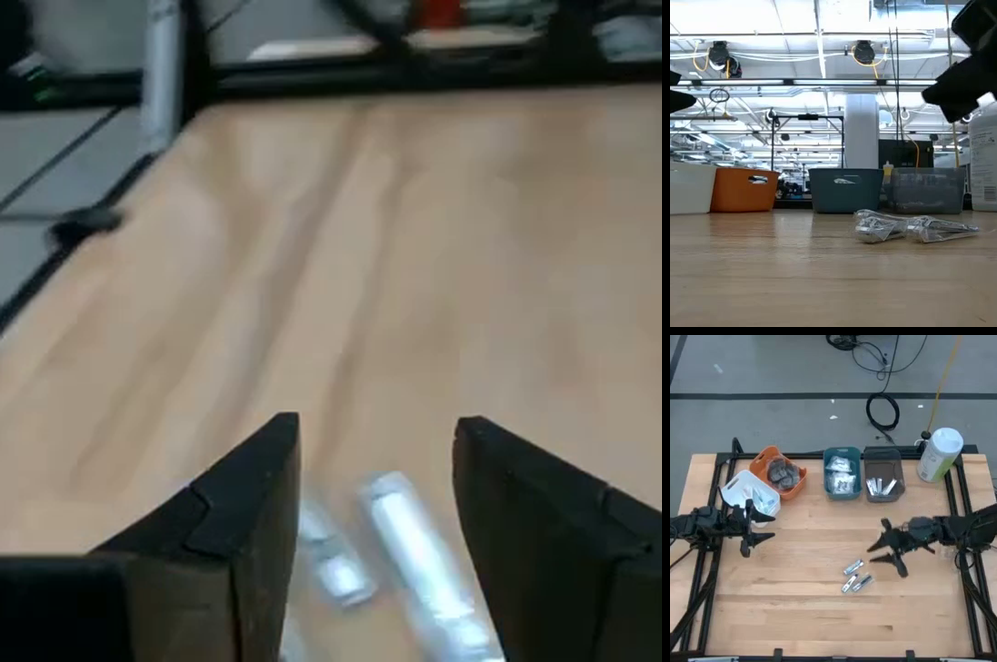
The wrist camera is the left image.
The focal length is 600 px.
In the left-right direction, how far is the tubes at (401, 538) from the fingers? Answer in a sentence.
Measured sideways from the fingers, the position of the tubes at (401, 538) is 0.022 m right.
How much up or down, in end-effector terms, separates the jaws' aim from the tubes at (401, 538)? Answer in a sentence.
For the arm to point straight at the tubes at (401, 538), its up/down shift in the gripper's own frame is 0.096 m down.
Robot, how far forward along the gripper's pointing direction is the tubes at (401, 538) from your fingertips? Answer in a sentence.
In the pointing direction, the distance still to close between the jaws and the tubes at (401, 538) is 0.088 m.
